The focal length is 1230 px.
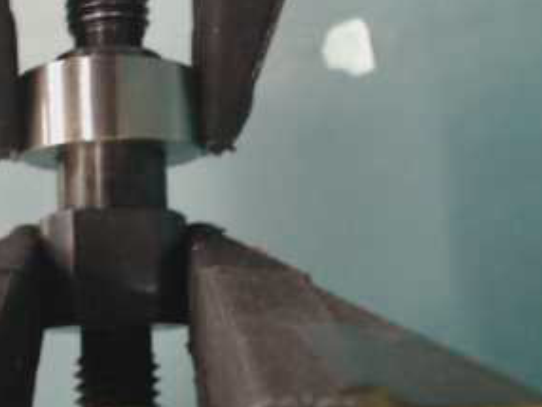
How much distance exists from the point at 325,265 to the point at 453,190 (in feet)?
0.108

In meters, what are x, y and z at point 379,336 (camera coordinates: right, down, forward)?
(0.009, 0.012, 0.108)

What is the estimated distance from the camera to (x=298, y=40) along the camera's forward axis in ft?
0.982

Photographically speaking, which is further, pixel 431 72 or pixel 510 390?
pixel 431 72

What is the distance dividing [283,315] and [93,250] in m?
0.039

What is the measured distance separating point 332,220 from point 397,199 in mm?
15

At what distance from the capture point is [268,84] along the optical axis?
0.964ft

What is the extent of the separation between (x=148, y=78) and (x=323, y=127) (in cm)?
13.8

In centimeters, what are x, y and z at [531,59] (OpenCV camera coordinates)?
(5.9, -3.3, 28.9)

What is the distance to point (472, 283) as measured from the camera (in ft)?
0.856

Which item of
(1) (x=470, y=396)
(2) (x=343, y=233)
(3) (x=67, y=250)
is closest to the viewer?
(1) (x=470, y=396)

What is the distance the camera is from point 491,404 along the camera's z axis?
0.303 feet

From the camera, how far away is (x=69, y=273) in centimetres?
14.5

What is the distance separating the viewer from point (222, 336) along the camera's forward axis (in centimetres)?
11.9

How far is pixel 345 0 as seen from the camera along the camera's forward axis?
304 millimetres

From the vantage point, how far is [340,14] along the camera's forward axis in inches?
11.89

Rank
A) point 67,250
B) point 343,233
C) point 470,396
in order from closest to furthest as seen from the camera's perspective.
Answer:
point 470,396
point 67,250
point 343,233

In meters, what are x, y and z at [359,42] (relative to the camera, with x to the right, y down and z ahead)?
(0.021, -0.038, 0.297)

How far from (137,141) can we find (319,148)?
0.441 feet

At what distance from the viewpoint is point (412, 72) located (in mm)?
291

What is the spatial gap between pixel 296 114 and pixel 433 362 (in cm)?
19.0

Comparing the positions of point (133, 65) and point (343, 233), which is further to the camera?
point (343, 233)

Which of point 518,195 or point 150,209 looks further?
point 518,195
